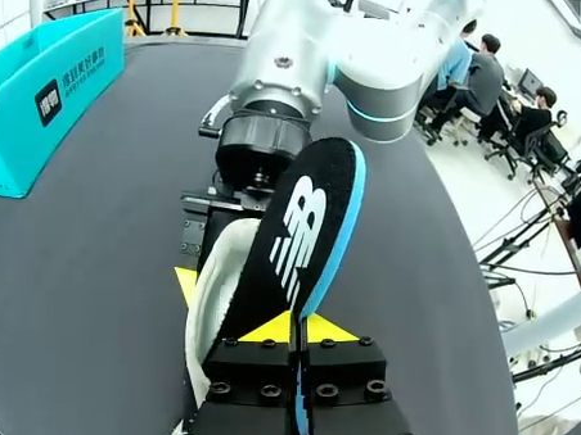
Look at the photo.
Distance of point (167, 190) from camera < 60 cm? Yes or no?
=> Yes.
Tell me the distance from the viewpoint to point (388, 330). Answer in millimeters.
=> Roughly 264 mm from the viewpoint.
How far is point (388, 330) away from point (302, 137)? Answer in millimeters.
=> 220 mm or so.
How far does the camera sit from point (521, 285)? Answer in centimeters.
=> Close to 141.9 cm.
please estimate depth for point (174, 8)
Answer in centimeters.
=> Around 145.4 cm.
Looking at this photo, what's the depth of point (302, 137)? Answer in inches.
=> I'd say 7.1 in.
